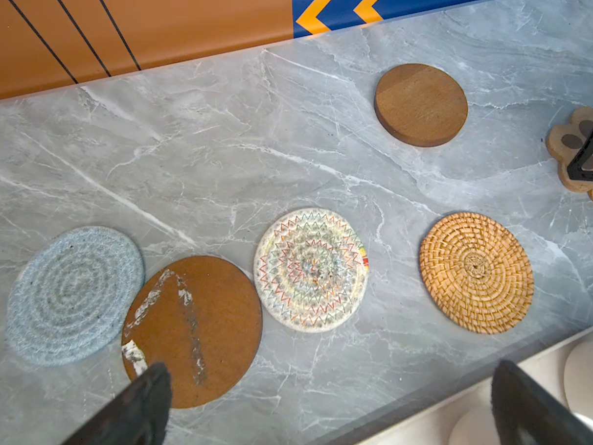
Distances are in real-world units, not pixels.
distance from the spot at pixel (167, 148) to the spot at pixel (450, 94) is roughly 326mm
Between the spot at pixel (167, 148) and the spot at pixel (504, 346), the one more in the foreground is the spot at pixel (504, 346).
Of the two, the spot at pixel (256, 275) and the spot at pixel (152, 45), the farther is the spot at pixel (152, 45).
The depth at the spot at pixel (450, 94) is 364mm.
